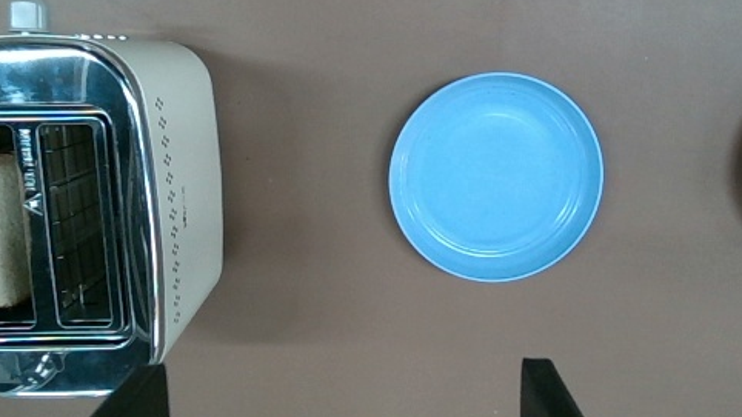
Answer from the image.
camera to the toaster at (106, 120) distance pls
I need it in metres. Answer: 0.377 m
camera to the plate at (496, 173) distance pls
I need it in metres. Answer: 0.565 m
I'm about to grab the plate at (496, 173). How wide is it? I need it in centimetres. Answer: 19.7 cm
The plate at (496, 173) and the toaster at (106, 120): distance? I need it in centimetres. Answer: 34.1 cm
